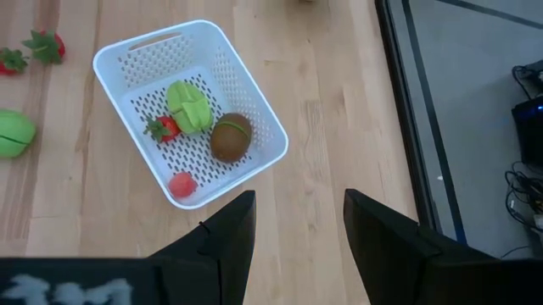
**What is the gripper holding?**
Nothing

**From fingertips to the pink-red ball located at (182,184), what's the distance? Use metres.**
Distance is 0.249 m.

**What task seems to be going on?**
Sorting toy produce with a basket

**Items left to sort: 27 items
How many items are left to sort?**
27 items

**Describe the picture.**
An open black gripper is over a wooden table with a white basket holding a strawberry, a green item, a brown oval item and a pink-red round item, with more strawberries and another green item to the left.

